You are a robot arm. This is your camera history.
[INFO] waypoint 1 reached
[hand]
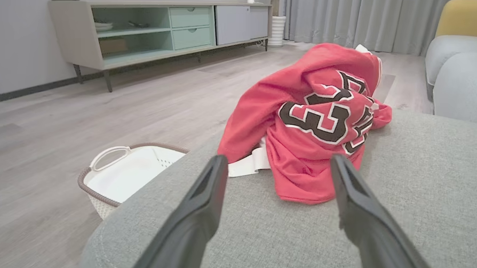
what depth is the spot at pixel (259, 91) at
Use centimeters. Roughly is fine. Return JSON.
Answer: {"value_cm": 29}
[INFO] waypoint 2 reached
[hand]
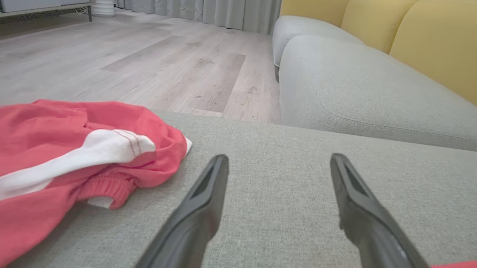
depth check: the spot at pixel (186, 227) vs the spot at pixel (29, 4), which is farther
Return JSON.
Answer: {"value": "spot at pixel (29, 4)"}
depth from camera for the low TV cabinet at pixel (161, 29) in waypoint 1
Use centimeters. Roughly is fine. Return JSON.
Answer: {"value_cm": 192}
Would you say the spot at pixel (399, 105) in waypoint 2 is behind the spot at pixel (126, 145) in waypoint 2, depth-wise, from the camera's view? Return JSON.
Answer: {"value": true}
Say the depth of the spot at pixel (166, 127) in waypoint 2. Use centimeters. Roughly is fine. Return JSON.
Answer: {"value_cm": 26}
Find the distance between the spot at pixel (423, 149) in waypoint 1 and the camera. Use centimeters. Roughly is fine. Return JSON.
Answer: {"value_cm": 30}
